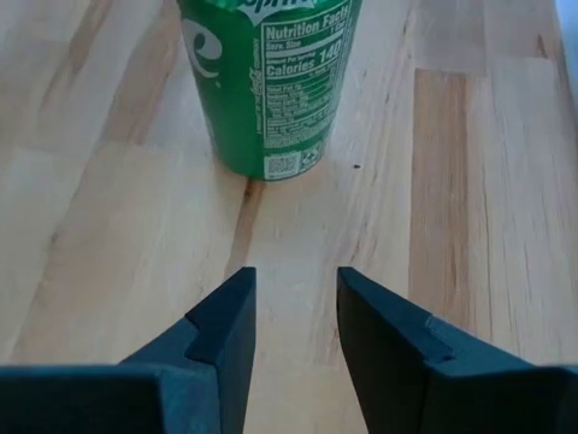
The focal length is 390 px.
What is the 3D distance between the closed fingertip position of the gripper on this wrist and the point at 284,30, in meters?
0.074

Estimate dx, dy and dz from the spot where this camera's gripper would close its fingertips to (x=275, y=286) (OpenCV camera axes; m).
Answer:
(-0.010, 0.015, 0.077)

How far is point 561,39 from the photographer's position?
0.256m

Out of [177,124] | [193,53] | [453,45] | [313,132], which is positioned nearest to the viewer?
[193,53]

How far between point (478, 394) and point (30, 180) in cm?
23.0

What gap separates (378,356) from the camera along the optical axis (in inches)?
3.08

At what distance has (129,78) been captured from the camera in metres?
0.234

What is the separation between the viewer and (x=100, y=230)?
0.637 ft

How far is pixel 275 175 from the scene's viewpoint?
0.193 m

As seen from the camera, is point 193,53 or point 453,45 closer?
point 193,53

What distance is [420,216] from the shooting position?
0.204 m

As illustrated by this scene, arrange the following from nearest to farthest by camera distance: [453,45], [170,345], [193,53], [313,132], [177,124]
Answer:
1. [170,345]
2. [193,53]
3. [313,132]
4. [177,124]
5. [453,45]

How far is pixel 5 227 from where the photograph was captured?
7.57 inches

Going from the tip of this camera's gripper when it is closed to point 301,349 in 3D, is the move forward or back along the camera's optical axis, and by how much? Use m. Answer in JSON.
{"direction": "forward", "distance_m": 0.067}

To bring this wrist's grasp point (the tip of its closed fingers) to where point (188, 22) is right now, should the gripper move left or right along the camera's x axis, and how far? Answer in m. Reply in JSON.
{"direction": "left", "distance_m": 0.035}

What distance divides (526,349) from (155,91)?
0.236 meters

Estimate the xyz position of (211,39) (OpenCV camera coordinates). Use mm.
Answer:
(-25, -56, 122)

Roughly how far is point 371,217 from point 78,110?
18.0 cm

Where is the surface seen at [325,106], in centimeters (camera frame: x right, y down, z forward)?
(1.5, -4.5, 16.1)

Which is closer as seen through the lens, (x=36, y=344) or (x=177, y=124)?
(x=36, y=344)

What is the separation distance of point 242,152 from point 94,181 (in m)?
0.089

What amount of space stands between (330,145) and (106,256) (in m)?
0.132

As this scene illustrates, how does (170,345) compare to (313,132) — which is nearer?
(170,345)

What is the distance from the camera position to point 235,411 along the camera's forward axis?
0.071 metres

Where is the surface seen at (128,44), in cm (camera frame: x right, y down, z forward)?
(-10.4, -11.2, 24.5)

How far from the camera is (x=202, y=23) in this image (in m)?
0.118

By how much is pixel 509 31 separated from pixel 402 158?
0.124 m
